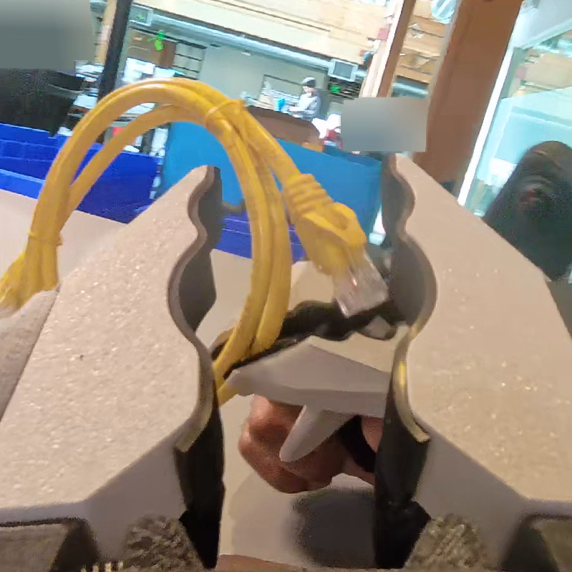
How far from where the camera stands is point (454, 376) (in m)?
0.078

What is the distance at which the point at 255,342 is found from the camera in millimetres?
169

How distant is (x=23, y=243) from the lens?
0.570 meters

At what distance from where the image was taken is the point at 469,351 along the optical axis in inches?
3.21

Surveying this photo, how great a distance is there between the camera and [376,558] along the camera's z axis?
0.942 feet
